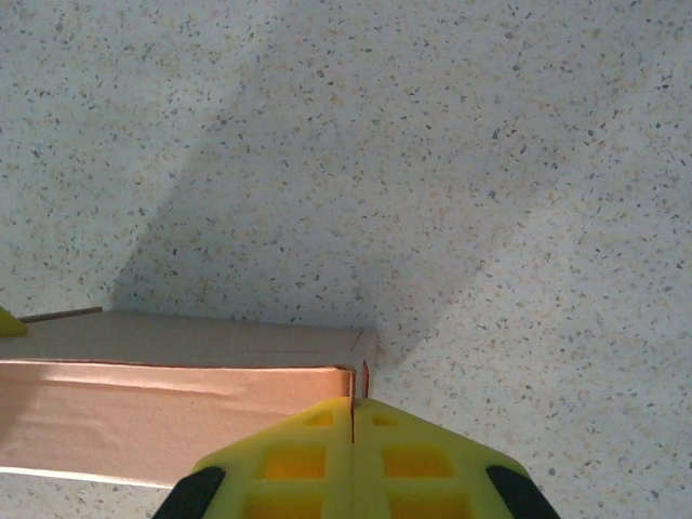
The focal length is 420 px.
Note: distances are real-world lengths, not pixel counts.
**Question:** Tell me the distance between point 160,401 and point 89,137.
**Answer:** Just about 18.7cm.

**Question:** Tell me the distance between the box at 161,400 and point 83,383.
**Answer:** Just about 2.5cm.

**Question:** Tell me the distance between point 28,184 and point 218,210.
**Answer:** Just about 11.4cm.

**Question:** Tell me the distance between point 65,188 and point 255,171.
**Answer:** Just about 11.1cm.

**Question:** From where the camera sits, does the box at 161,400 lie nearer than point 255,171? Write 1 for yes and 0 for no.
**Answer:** 1

